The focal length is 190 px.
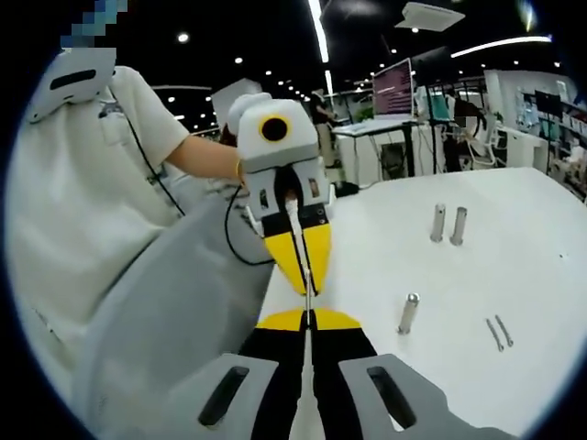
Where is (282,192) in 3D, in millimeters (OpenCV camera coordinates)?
(-21, -31, 191)

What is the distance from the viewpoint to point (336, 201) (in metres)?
0.520

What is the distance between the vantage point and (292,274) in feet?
0.411

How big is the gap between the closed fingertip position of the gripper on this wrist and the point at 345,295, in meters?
0.139

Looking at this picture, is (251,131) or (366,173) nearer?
(251,131)

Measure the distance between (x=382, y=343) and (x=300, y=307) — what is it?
12.0 centimetres

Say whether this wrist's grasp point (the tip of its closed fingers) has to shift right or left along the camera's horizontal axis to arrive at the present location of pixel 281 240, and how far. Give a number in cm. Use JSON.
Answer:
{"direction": "left", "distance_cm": 2.0}

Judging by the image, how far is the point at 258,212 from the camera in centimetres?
15.8

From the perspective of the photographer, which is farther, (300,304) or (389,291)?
(300,304)

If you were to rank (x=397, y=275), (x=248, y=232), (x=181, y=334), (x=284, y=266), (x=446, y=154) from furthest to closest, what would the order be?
(x=446, y=154) → (x=248, y=232) → (x=397, y=275) → (x=181, y=334) → (x=284, y=266)

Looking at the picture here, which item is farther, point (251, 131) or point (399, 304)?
point (399, 304)

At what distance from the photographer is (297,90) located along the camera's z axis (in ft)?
15.263

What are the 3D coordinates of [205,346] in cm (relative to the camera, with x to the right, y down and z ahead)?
(-13.6, 17.2, 20.8)

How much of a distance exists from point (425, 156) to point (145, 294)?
87.94 inches

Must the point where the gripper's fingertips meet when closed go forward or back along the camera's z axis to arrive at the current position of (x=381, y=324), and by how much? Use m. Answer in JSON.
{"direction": "forward", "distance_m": 0.069}

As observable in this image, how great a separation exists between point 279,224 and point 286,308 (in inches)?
6.25

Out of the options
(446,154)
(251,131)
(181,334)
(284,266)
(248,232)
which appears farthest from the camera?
(446,154)

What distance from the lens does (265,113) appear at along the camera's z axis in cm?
14.1

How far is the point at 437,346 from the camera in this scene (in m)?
0.141

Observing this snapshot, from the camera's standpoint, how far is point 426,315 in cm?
18.1

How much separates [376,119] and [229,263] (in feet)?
2.873

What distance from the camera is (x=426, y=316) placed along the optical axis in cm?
18.0

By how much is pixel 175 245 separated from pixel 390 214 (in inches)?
16.10

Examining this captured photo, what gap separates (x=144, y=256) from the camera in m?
0.197

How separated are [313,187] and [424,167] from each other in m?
2.089

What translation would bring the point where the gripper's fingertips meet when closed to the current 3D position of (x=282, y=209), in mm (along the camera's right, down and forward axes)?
(-22, -74, 36)

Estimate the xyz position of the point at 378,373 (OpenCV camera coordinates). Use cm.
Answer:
(2.6, 5.1, 4.8)
